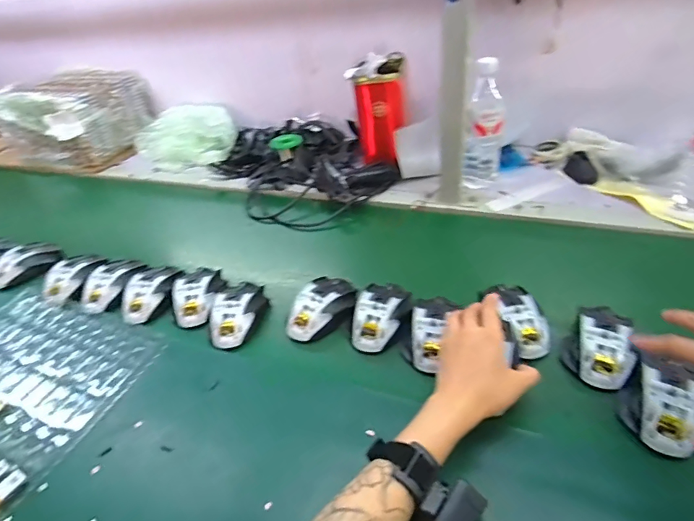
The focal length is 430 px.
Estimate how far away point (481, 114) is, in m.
0.75
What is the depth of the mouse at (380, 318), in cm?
57.1
